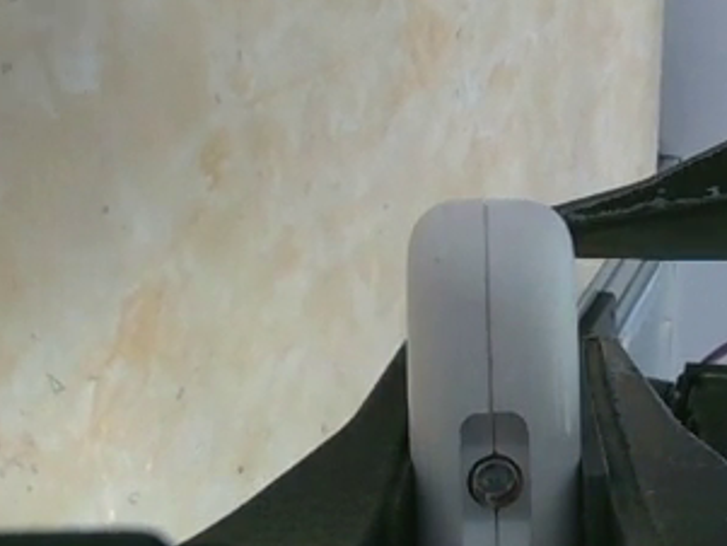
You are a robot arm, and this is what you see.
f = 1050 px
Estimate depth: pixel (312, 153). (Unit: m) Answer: Close to 0.327m.
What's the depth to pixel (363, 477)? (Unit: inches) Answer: About 4.0in.
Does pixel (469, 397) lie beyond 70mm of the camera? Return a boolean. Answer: true
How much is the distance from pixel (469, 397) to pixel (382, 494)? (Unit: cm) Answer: Around 1.2cm.
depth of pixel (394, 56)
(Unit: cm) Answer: Close to 36.5cm.
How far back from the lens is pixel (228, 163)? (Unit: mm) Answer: Roughly 289mm from the viewpoint.
